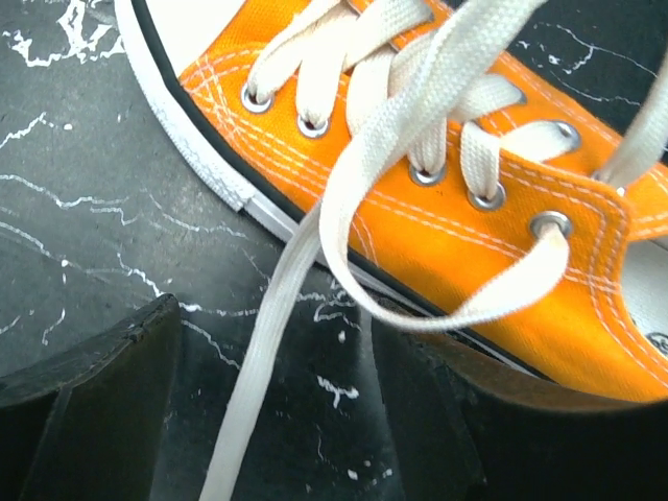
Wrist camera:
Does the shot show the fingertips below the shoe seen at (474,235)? yep
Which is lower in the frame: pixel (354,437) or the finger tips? pixel (354,437)
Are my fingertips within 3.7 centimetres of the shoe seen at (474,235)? nope
